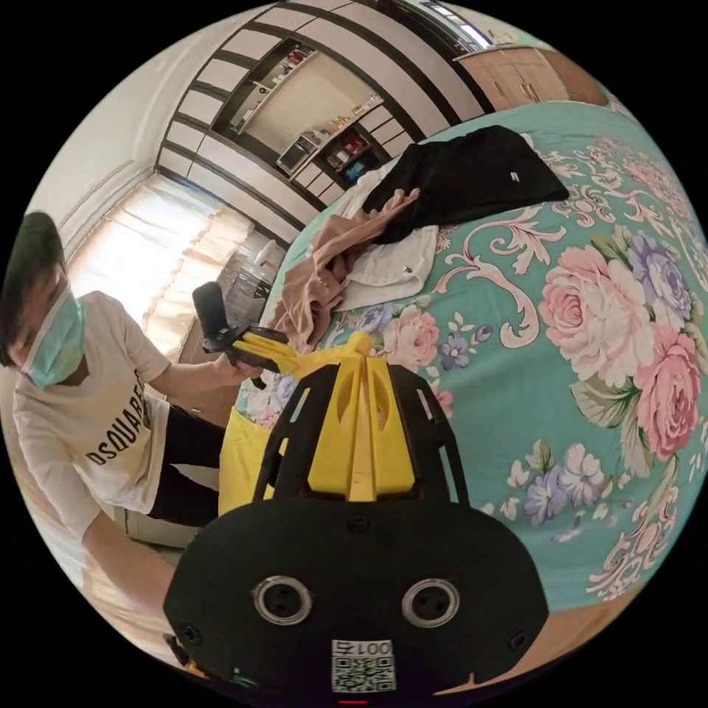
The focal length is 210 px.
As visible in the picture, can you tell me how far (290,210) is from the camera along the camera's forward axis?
6.918 feet

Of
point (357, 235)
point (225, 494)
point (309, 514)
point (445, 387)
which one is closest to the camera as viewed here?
point (309, 514)

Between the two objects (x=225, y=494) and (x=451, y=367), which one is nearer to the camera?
(x=451, y=367)

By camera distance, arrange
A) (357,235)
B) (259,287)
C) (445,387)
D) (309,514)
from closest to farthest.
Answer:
1. (309,514)
2. (445,387)
3. (357,235)
4. (259,287)

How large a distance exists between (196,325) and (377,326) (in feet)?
7.159

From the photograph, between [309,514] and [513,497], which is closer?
[309,514]

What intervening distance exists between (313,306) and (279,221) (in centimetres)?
267.2

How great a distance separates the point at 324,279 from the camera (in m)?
0.393

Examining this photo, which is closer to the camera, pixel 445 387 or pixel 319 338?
pixel 445 387

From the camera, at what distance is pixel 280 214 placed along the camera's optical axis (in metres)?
2.148

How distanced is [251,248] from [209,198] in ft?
3.174

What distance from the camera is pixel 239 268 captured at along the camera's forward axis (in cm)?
188.1

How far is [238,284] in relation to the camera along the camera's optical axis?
1.928 meters

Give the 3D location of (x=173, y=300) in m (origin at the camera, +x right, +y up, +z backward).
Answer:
(-1.890, 0.624, -1.588)

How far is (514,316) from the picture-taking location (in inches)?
7.39

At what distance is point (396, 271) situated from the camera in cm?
32.7

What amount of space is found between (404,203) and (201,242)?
2574 millimetres

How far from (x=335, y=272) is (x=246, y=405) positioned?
1.501 ft

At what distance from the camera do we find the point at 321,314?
408mm

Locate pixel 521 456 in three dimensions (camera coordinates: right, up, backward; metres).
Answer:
(0.153, -0.089, -0.146)

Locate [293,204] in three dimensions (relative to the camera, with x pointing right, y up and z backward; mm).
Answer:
(-779, 1886, -2030)

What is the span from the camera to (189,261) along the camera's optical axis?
167.9 centimetres

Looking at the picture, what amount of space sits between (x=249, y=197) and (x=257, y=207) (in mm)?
175
